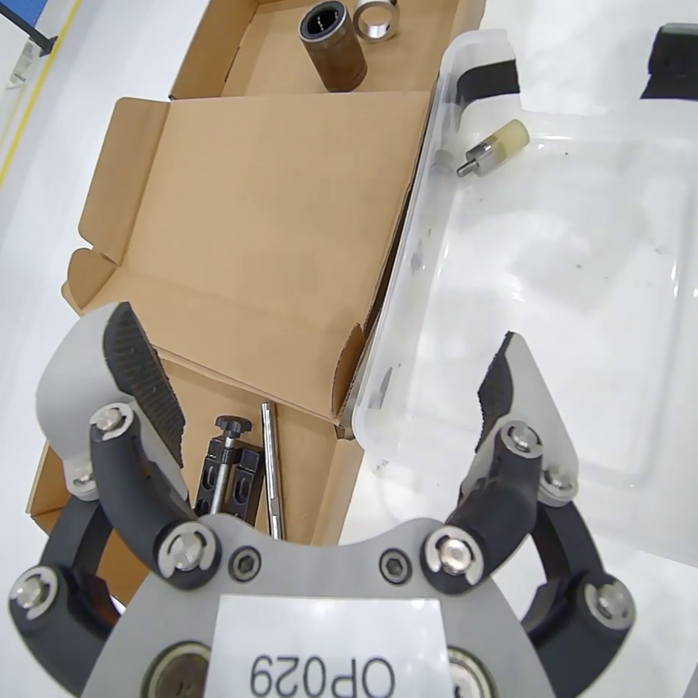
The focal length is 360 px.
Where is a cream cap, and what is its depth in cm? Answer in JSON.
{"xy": [498, 147], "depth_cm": 29.2}
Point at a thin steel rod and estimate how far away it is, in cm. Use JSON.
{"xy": [271, 467], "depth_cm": 32.3}
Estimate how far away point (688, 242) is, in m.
0.245
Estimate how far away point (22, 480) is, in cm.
152.1
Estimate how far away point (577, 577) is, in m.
0.066
